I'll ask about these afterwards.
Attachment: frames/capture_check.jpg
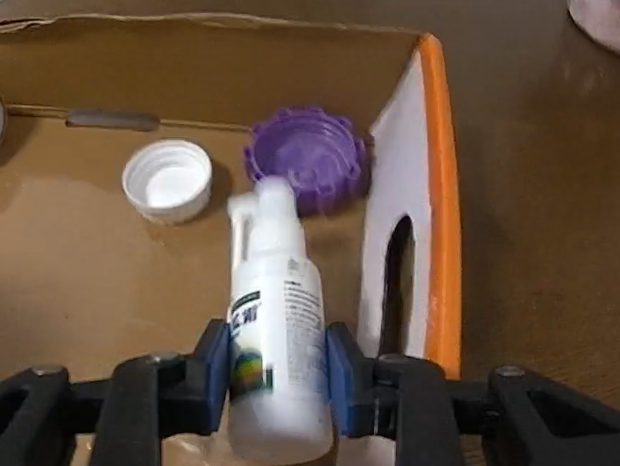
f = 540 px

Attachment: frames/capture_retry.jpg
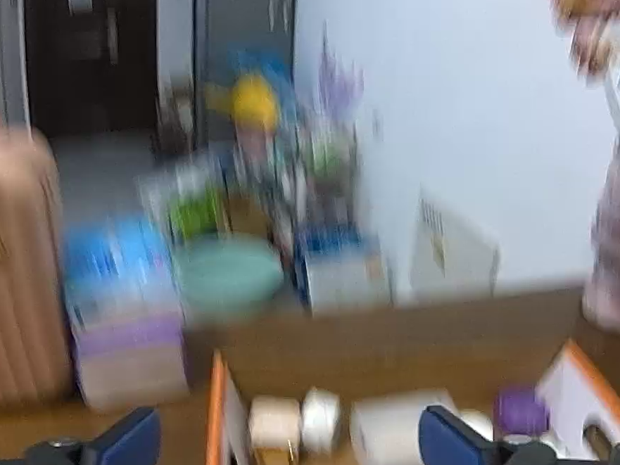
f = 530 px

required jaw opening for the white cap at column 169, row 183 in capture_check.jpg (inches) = 1.6
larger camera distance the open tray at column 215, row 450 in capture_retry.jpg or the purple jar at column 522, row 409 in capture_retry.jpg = purple jar
